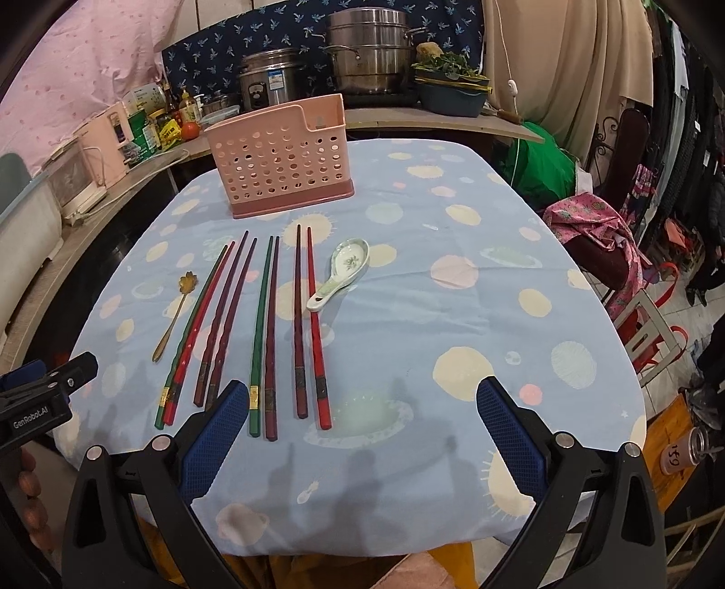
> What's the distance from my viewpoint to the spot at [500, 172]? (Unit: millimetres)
That's 829mm.
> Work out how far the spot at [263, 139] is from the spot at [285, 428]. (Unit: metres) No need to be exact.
~0.32m
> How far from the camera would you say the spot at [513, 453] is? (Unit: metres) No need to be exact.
Maybe 0.08m.
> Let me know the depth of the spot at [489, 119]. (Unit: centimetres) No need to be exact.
Estimated at 68cm.
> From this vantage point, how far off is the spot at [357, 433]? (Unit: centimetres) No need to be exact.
Somewhere near 18cm.
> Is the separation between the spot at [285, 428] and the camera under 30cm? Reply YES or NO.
YES
